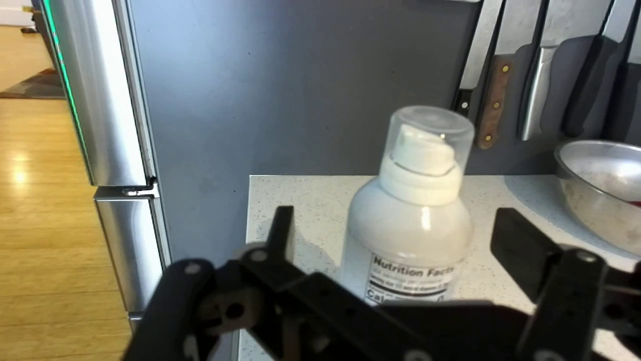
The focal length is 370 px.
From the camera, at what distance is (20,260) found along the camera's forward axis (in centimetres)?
150.6

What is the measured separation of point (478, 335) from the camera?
0.281ft

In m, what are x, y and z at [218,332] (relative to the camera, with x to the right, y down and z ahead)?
(-0.032, 0.047, 0.114)

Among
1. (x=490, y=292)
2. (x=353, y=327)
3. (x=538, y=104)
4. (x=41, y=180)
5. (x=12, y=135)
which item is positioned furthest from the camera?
(x=12, y=135)

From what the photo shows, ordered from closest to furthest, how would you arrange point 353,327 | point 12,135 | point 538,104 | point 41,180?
1. point 353,327
2. point 538,104
3. point 41,180
4. point 12,135

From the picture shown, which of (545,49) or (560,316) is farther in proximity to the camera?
(545,49)

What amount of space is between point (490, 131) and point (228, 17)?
0.340m

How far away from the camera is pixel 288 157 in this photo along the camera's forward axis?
0.469m

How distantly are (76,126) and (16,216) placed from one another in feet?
5.714

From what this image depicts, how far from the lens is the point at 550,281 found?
0.096m

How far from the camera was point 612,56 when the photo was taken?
45.4 centimetres

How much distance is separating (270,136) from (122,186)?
21.6cm

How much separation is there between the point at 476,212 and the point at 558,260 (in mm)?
343

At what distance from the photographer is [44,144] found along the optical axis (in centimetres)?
231.9

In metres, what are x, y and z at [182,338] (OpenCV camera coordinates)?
(-0.031, 0.035, 0.082)

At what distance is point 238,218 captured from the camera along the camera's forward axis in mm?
511

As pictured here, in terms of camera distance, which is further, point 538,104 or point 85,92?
point 538,104

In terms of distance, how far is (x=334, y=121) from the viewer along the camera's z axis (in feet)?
1.477

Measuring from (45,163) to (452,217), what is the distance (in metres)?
2.579

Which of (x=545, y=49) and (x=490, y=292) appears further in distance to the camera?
(x=545, y=49)

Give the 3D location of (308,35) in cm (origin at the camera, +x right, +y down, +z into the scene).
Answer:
(-1.6, -15.7, 39.7)

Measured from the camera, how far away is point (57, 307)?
1328 mm

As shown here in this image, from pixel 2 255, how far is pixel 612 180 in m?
2.018
